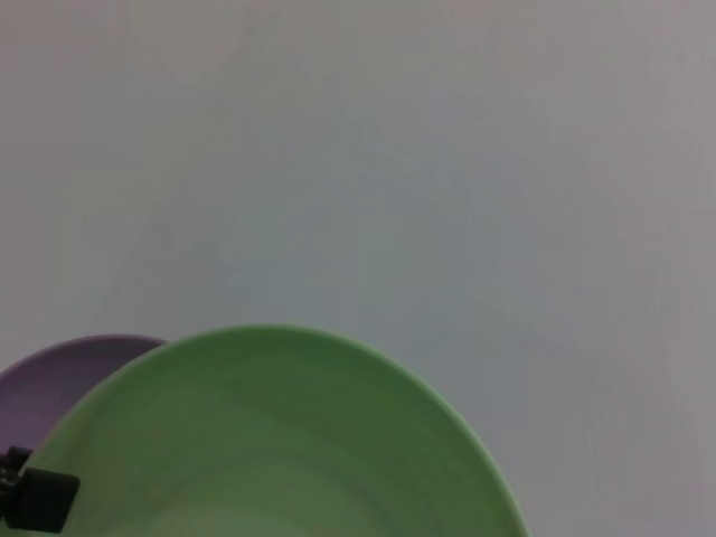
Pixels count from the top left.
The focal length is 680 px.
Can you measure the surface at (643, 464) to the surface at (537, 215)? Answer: About 0.211 m
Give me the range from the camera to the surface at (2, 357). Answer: About 0.611 m
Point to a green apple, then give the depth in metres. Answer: Not in the image
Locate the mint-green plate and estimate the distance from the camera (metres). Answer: (269, 448), 0.300 m
